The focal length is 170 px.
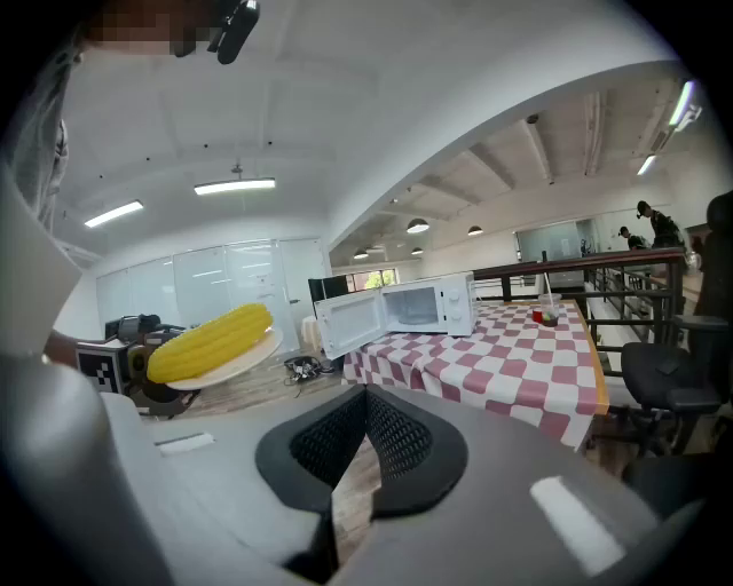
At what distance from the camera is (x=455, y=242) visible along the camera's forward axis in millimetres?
5483

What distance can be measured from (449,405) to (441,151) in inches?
76.24

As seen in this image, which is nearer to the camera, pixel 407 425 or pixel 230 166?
pixel 407 425

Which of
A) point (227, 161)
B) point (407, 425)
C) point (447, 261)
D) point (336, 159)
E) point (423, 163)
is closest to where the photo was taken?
point (407, 425)

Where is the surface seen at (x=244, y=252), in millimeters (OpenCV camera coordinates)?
(-2418, -869, 2961)

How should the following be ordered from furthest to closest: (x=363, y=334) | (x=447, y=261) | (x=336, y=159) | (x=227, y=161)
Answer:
(x=447, y=261), (x=336, y=159), (x=227, y=161), (x=363, y=334)

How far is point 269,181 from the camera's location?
6.808ft

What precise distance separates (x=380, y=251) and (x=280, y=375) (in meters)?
4.868

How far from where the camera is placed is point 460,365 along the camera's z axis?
17.73 inches

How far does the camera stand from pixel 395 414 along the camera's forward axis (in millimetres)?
76

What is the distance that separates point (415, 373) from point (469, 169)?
15.910 feet

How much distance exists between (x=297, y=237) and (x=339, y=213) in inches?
41.93

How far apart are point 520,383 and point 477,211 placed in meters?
6.283

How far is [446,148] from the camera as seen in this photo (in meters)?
1.204

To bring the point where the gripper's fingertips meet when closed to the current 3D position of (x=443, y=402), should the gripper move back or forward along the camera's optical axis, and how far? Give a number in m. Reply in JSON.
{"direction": "back", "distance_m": 0.029}

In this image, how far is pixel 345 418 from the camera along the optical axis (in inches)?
3.23

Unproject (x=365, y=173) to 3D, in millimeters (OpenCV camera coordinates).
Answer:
(-17, -1793, 2220)

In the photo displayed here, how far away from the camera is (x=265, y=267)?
3.168m

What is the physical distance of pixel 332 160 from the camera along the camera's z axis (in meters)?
2.721

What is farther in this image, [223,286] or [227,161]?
[223,286]

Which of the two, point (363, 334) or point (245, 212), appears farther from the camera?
point (245, 212)

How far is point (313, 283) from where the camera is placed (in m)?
1.941

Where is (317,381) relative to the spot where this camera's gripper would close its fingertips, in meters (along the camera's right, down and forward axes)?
(-0.602, 1.005, 1.874)

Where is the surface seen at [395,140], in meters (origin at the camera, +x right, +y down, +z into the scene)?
(0.337, -1.846, 1.628)

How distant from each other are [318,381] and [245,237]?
9.964 feet

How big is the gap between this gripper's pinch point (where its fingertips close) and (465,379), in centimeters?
41.5

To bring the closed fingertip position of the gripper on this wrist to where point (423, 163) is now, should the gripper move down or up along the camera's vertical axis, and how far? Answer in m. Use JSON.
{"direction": "up", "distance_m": 1.390}
